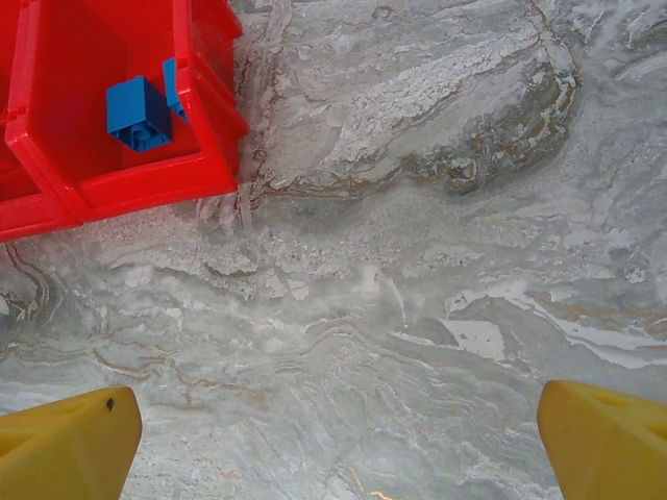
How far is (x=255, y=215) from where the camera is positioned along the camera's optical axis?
281 mm

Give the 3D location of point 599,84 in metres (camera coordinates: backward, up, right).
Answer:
(-0.241, 0.099, 0.158)

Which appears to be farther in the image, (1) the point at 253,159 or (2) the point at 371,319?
(1) the point at 253,159

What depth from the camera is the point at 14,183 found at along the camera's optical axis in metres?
0.334

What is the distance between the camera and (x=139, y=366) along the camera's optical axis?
0.913 feet

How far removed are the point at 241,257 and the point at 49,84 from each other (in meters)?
0.168

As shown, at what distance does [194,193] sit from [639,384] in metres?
0.272

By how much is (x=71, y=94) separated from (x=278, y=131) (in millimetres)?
145

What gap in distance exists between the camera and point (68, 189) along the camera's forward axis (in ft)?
0.864

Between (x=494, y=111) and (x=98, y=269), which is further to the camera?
(x=98, y=269)

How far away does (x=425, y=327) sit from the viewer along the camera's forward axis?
23.5 cm

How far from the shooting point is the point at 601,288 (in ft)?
0.708

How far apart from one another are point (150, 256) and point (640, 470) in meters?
0.297

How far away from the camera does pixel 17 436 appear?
0.070m

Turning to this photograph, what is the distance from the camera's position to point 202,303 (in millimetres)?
276

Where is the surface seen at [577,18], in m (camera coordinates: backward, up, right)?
(-0.253, 0.146, 0.153)

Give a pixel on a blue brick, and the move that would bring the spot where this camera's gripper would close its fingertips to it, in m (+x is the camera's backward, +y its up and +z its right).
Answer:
(136, 113), offset (-0.191, 0.132, -0.141)

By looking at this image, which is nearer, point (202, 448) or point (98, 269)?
point (202, 448)
